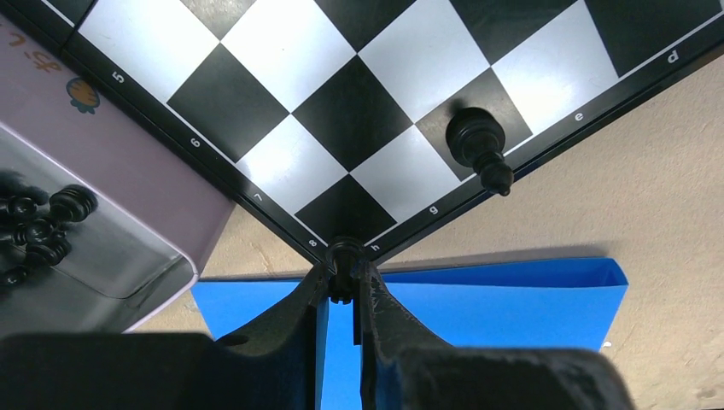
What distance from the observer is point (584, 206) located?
0.173 meters

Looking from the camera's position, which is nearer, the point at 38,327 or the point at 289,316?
the point at 289,316

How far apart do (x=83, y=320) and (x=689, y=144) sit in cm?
30.0

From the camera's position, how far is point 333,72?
123 mm

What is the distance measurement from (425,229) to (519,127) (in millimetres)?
55

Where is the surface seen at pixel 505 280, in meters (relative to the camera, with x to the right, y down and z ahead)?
(0.068, 0.036, 0.182)

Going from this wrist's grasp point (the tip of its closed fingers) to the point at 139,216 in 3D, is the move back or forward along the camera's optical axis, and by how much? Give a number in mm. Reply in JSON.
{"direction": "back", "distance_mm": 31}

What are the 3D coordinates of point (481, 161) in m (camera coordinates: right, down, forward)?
(0.036, -0.015, 0.117)

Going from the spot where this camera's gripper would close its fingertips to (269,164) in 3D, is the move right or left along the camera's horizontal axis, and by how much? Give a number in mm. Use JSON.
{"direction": "left", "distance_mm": 30}

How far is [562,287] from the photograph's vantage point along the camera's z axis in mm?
176

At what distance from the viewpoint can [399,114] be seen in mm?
131

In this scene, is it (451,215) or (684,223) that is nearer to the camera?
(451,215)

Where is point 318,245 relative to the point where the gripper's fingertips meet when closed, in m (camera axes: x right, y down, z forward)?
(-0.014, -0.008, 0.017)

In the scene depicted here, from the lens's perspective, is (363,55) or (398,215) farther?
(398,215)

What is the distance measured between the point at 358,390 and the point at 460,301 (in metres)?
0.109

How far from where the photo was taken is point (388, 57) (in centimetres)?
12.0

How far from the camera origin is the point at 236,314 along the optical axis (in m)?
0.210

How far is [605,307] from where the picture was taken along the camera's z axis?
0.596 ft

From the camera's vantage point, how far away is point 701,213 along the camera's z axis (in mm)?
175

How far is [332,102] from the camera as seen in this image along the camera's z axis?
0.422 feet

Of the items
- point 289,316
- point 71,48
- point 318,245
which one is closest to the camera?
point 289,316

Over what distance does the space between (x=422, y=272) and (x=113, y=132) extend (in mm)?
147

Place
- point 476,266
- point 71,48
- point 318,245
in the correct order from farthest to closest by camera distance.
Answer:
point 476,266
point 318,245
point 71,48

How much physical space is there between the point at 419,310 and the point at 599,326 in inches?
3.73

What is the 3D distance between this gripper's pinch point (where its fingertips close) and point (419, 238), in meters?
0.036

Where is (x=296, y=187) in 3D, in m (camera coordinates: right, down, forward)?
(-0.029, -0.008, 0.149)

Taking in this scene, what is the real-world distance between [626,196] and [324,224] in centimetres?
14.1
